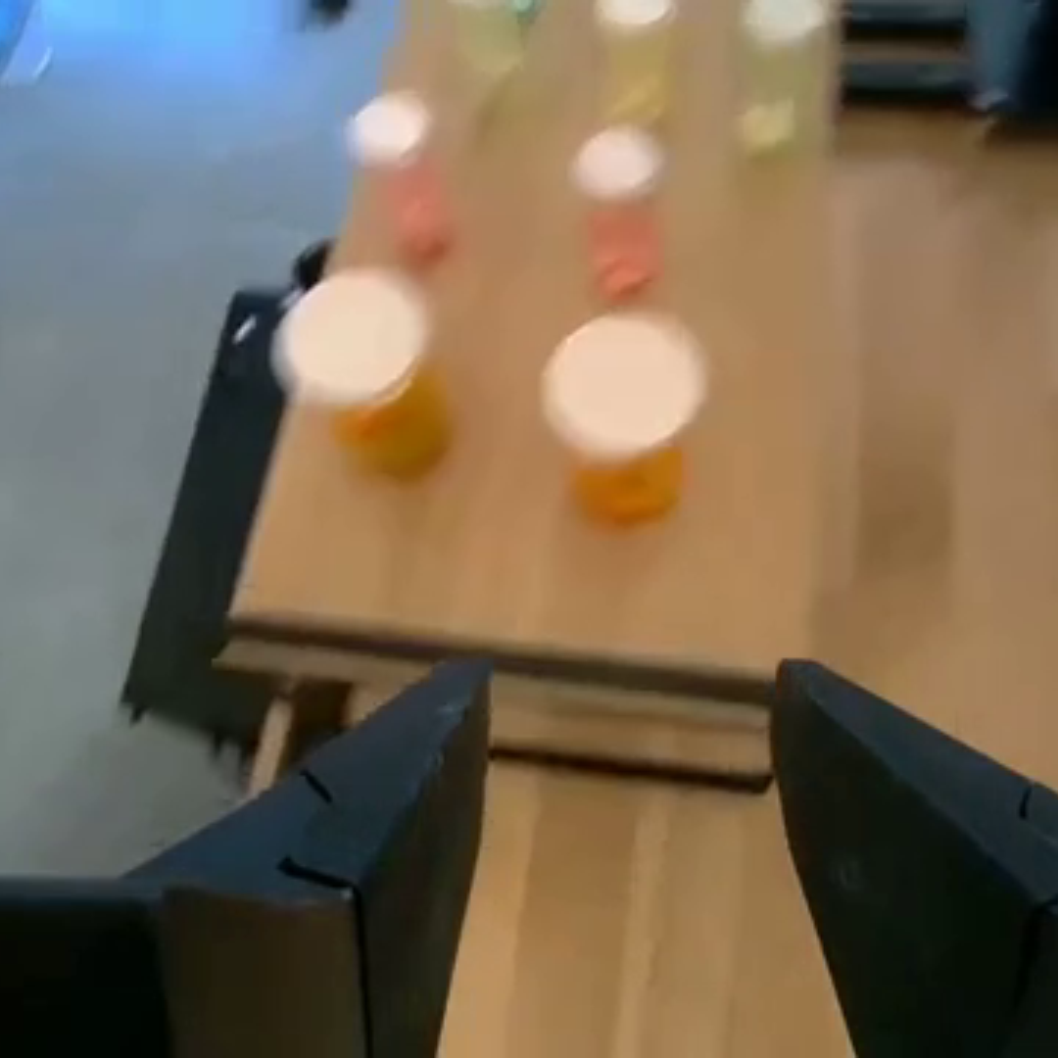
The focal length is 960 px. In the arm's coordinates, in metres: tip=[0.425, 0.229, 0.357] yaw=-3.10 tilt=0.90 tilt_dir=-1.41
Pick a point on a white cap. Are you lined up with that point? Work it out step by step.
White cap: at (621, 383)
Where the gripper would land if lowered vertically: (692, 999)
Gap right in the picture ≈ -0.006 m
Gap up in the picture ≈ 0.150 m
Picture right, in the arm's axes = (cos(yaw), sin(yaw)) = (cos(-3.10), sin(-3.10)) = (-0.999, -0.042)
Picture up, in the arm's axes = (-sin(yaw), cos(yaw)) = (0.042, -0.999)
Move = gap right * picture right + gap up * picture up = -0.006 * (-0.999, -0.042) + 0.150 * (0.042, -0.999) = (0.012, -0.150) m
Target = tip + move = (0.425, 0.229) + (0.012, -0.150) = (0.437, 0.079) m
Distance to move = sqrt(0.012^2 + (-0.150)^2) = 0.150 m
Lined up (within 0.02 m)? 0.150 >= 0.02, so no
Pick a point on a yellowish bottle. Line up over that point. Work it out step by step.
Yellowish bottle: at (354, 327)
Where the gripper would land if lowered vertically: (692, 999)
Gap right in the picture ≈ -0.091 m
Gap up in the picture ≈ 0.177 m
Picture right, in the arm's axes = (cos(yaw), sin(yaw)) = (cos(-3.10), sin(-3.10)) = (-0.999, -0.042)
Picture up, in the arm's axes = (-sin(yaw), cos(yaw)) = (0.042, -0.999)
Move = gap right * picture right + gap up * picture up = -0.091 * (-0.999, -0.042) + 0.177 * (0.042, -0.999) = (0.098, -0.173) m
Target = tip + move = (0.425, 0.229) + (0.098, -0.173) = (0.523, 0.056) m
Distance to move = sqrt(0.098^2 + (-0.173)^2) = 0.199 m
Lined up to begin with (within 0.02 m)? 0.199 >= 0.02, so no
